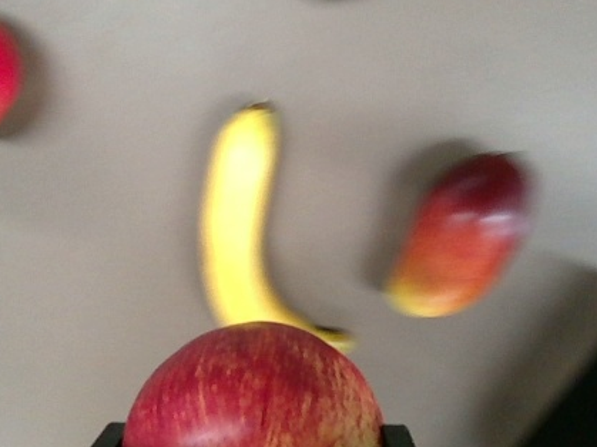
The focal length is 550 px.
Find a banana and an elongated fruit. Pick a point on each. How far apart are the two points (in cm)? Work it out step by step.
Banana: at (240, 292), depth: about 36.9 cm
Elongated fruit: at (472, 224), depth: about 33.4 cm
Difference across the image: about 15.0 cm
Depth difference = 36.9 - 33.4 = 3.5 cm
Straight-line distance = sqrt(difference across the image^2 + depth difference^2) = sqrt(15.0^2 + 3.5^2) = 15.4 cm
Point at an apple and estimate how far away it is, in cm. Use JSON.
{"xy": [252, 440], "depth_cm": 12.8}
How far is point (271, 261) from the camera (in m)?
0.401
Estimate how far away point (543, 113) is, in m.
0.367
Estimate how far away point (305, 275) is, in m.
0.405
